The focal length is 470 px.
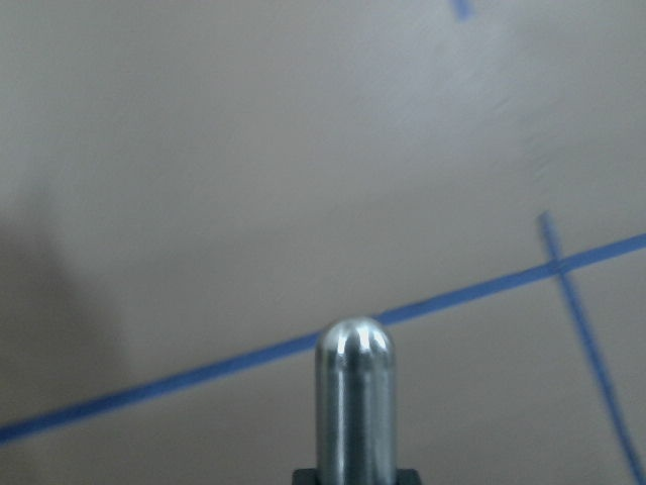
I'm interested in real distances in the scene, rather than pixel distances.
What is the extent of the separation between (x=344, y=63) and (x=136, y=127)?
15.7cm

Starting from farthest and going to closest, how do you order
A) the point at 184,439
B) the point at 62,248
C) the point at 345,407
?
the point at 62,248, the point at 184,439, the point at 345,407

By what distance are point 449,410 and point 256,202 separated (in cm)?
18.5

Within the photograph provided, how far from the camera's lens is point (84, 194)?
1.028 feet

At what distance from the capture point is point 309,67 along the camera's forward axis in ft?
1.14

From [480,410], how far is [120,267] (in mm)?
250

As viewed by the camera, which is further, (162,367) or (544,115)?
(544,115)

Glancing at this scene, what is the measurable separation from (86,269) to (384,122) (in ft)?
0.74

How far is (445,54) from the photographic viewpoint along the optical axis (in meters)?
0.36

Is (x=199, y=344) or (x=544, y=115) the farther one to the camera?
(x=544, y=115)

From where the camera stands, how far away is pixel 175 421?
11.24 inches

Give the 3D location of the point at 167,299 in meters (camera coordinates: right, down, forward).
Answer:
(-0.101, 0.035, 0.302)

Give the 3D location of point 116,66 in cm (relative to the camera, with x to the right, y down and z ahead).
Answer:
(-14.8, -12.8, 33.5)

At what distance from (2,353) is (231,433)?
0.491ft

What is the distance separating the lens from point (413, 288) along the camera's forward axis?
12.41 inches

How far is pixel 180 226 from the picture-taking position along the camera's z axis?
31.3 centimetres

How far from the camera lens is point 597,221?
336mm

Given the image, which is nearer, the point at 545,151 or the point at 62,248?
the point at 62,248

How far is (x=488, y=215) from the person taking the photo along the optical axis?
331 mm

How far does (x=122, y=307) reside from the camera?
0.981 feet

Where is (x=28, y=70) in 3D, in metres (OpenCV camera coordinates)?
(-0.208, -0.124, 0.330)

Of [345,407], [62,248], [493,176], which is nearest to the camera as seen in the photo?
[345,407]

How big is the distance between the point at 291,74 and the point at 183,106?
3.19 inches
